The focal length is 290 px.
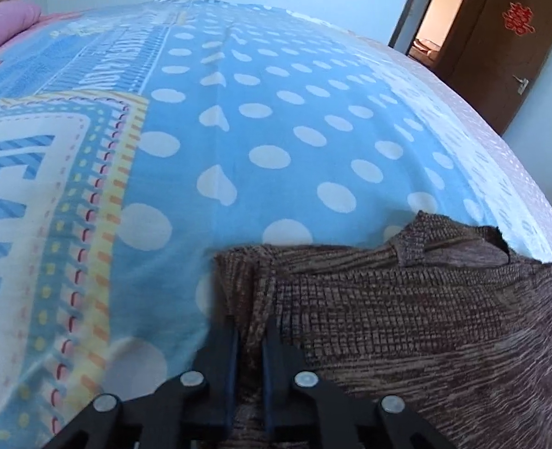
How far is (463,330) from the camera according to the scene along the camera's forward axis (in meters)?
0.14

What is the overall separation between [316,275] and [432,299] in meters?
0.08

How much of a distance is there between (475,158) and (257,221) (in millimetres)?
399

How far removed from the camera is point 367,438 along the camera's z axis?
0.06 metres

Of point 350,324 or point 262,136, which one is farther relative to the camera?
point 262,136

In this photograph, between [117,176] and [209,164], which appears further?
[209,164]

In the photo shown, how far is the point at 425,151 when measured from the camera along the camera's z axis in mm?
292

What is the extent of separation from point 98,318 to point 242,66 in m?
0.32

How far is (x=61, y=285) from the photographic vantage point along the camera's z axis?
101 millimetres

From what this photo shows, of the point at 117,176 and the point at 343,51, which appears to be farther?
the point at 343,51

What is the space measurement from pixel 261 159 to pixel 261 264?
9.6cm

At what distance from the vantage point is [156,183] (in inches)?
6.13

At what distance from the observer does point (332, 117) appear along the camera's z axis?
10.85 inches

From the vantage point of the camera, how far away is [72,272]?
107 millimetres

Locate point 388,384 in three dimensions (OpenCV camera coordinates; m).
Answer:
(0.055, 0.073, 0.111)

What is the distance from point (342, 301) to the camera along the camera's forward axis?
0.442ft

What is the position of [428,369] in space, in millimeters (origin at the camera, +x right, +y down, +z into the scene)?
(83, 73, 119)

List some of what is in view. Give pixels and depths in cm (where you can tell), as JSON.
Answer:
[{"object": "blue dotted bed sheet", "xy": [280, 122], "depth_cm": 23.9}, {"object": "brown door", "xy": [506, 44]}, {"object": "brown knitted garment", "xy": [419, 331], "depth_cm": 13.3}]
